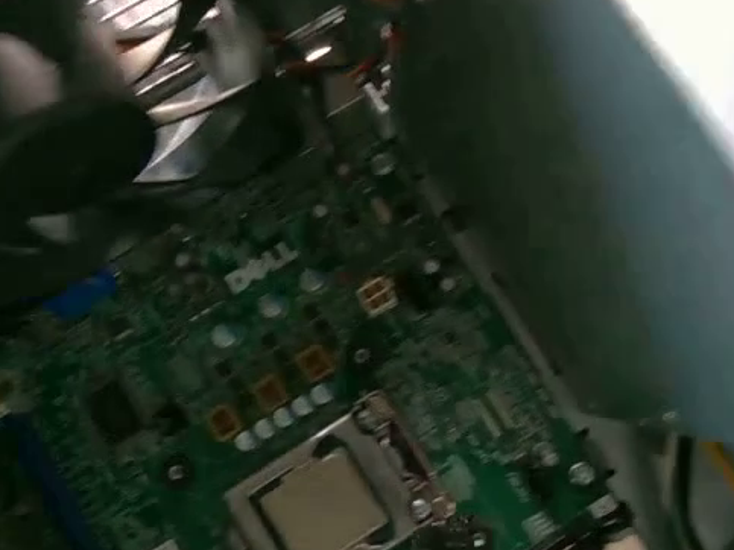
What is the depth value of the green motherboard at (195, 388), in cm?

21.6cm

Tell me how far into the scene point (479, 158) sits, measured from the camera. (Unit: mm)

176mm

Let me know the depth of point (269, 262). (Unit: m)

0.224m

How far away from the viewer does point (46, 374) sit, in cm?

21.9cm

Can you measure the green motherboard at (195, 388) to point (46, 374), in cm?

5.4cm

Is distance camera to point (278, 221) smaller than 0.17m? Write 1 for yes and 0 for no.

0

